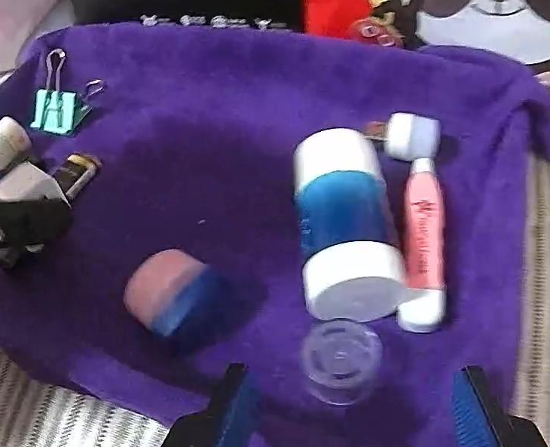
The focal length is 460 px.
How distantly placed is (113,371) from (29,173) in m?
0.099

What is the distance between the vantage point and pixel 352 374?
5.74 inches

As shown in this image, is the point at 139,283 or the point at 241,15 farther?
the point at 241,15

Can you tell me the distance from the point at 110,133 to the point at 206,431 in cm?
22.6

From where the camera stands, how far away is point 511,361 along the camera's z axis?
0.127m

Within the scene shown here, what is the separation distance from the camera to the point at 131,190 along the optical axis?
9.32 inches

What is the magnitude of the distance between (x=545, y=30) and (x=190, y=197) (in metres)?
0.214

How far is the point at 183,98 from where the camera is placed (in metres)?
0.279

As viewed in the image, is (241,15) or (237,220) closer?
(237,220)

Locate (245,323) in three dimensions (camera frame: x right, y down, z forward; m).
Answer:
(-0.012, 0.039, 0.181)

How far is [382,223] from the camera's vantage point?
0.546 ft

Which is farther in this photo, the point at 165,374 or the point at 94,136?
the point at 94,136

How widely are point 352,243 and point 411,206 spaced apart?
0.166ft

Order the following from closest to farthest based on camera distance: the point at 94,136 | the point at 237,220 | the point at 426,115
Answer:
the point at 237,220
the point at 426,115
the point at 94,136

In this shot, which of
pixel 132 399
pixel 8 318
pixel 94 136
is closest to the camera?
pixel 132 399

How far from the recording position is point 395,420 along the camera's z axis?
14.8cm

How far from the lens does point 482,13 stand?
22.1 centimetres

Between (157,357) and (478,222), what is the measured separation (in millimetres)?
145

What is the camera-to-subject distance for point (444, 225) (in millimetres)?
198

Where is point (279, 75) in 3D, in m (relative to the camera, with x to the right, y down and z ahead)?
(0.001, -0.087, 0.263)

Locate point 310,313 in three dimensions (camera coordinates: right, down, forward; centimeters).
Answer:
(1.3, 3.5, 18.0)

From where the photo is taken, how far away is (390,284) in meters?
0.152

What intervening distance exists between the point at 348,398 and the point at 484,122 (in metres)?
0.154
